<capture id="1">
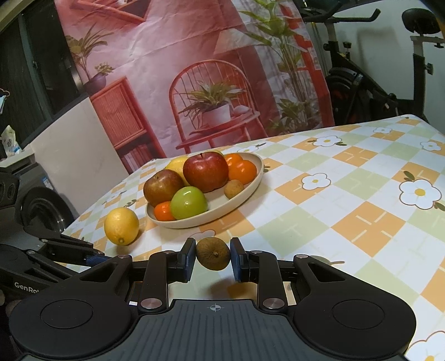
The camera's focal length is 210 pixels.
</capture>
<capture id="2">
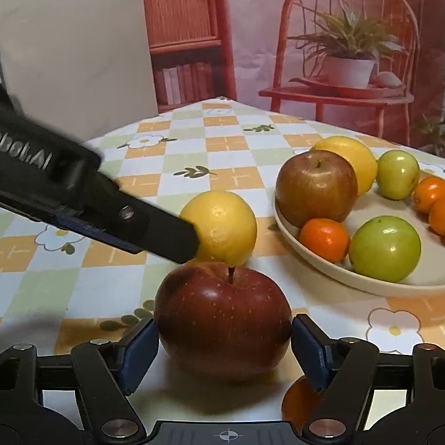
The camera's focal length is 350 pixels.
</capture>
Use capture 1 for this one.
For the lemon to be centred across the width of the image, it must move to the right.
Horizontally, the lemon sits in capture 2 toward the right.
